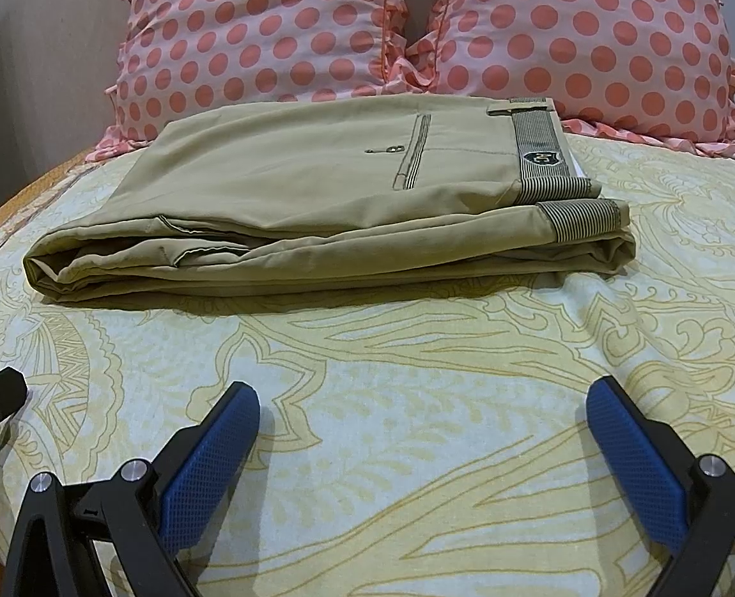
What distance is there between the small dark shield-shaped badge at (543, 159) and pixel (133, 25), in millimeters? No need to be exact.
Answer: 580 millimeters.
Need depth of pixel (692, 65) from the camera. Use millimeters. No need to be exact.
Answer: 257 millimeters.
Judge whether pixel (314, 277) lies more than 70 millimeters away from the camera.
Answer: Yes.
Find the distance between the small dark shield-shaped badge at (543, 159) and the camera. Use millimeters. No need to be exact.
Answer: 208 millimeters.
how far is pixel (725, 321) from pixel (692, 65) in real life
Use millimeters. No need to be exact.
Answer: 355 millimeters.
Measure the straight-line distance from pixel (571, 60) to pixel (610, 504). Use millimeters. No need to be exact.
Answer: 393 millimeters.
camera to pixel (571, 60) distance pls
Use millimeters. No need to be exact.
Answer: 302 millimeters.
